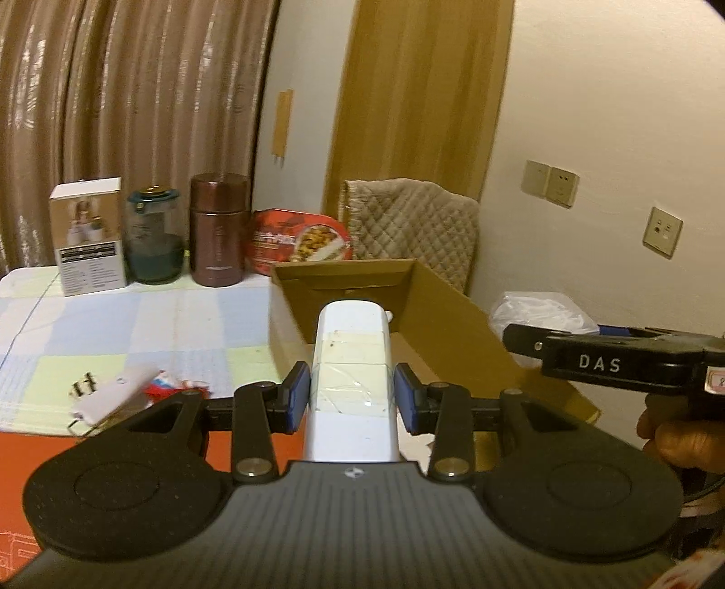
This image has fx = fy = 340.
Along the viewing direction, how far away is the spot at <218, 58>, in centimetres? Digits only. 109
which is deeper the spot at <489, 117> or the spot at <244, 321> spot at <489, 117>
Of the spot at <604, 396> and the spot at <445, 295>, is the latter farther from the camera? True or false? false
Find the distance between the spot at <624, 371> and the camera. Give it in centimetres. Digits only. 11
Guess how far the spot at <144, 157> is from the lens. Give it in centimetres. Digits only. 115
